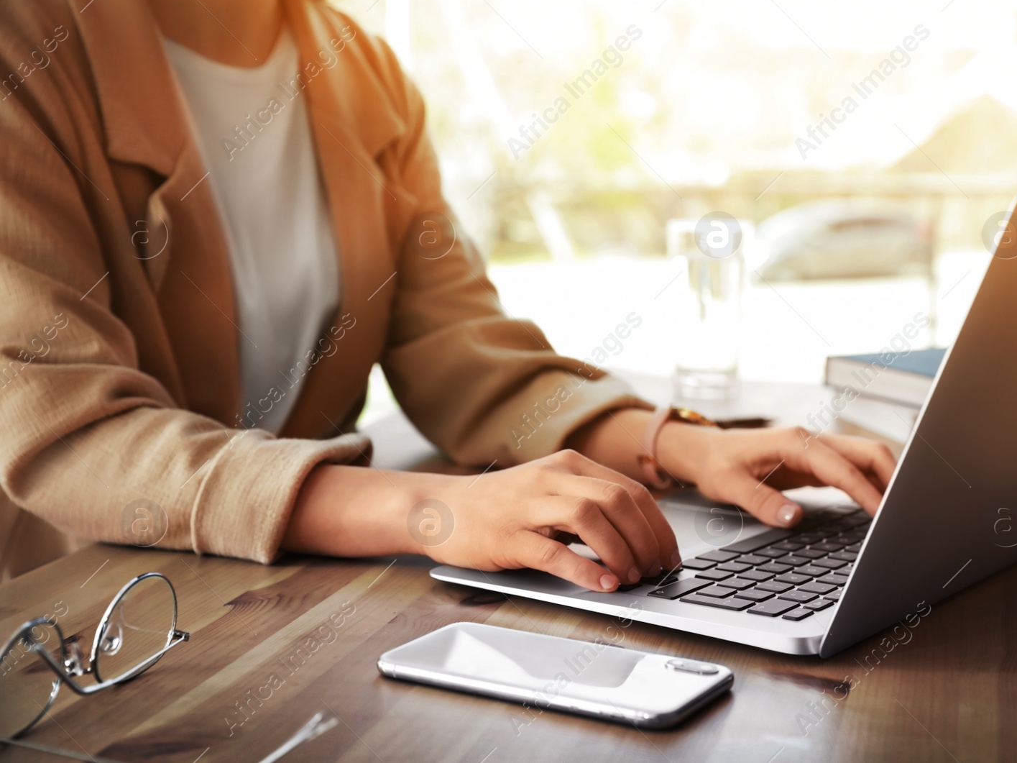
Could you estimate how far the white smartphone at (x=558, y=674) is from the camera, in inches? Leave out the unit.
20.9

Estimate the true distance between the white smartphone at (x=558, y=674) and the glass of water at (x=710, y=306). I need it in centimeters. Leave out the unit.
62.4

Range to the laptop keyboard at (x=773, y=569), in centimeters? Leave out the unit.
62.3

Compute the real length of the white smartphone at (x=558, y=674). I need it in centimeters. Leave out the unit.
13.5

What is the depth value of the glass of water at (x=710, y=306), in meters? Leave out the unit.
1.117

